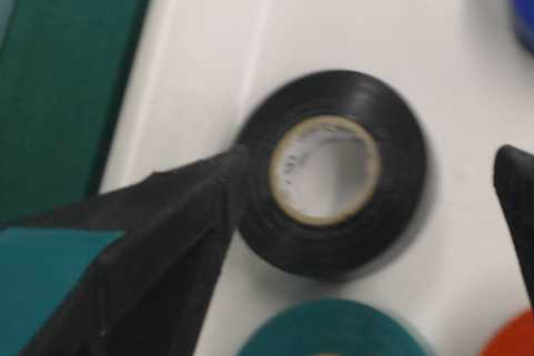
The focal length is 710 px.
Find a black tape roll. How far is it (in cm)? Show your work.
Position in the image: (304, 245)
Edges: (330, 71), (333, 276)
Size in the image = √((333 − 330)² + (276 − 71)²) = 205 px
Physical size ≈ 6.8 cm
Distance = focal length × physical size ÷ size in the image = 710 × 6.8 ÷ 205 = 23.6 cm
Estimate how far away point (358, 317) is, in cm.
21.8
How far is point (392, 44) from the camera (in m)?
0.259
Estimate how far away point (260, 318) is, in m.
0.242
